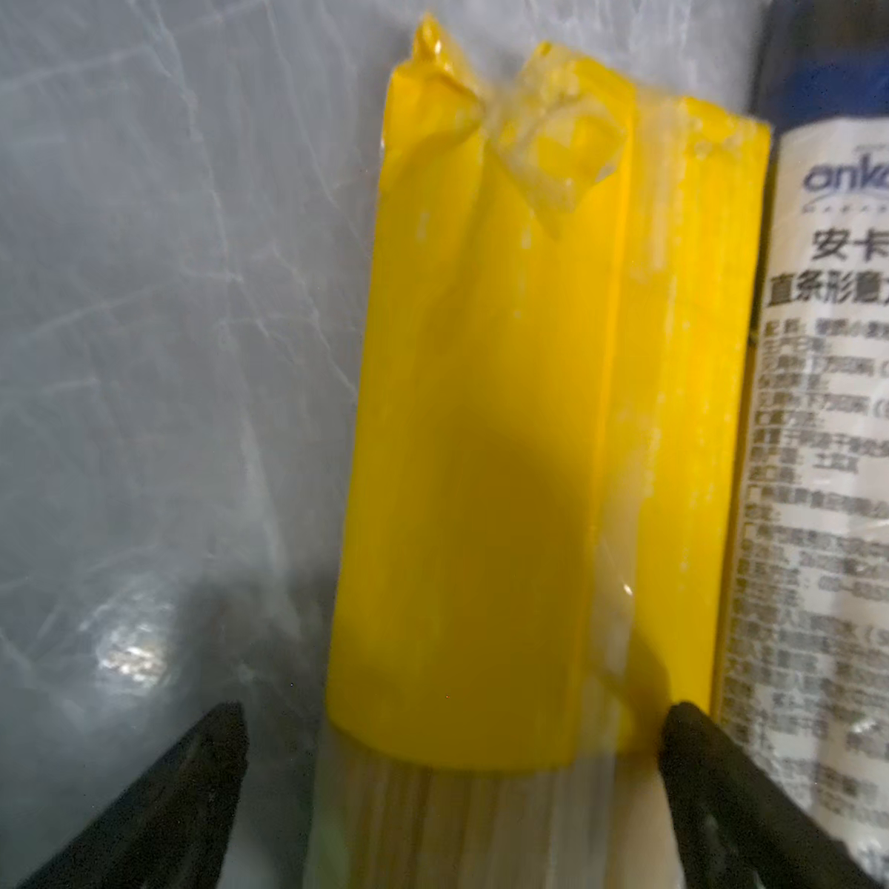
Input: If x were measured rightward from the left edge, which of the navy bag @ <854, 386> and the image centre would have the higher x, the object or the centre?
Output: the object
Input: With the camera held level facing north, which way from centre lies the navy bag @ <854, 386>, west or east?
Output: east
